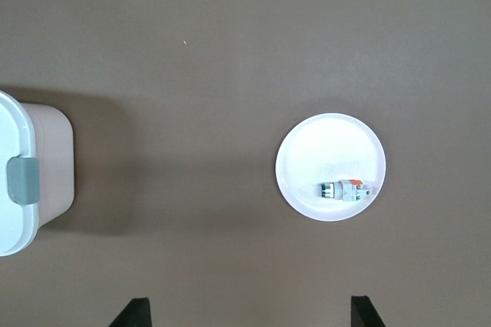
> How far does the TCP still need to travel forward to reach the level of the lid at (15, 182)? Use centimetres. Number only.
29
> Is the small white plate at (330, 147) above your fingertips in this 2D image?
Yes
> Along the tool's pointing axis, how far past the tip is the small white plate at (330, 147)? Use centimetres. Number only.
43
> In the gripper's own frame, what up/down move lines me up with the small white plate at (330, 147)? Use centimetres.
up 6
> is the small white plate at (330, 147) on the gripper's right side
Yes
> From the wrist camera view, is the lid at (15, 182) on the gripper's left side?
Yes
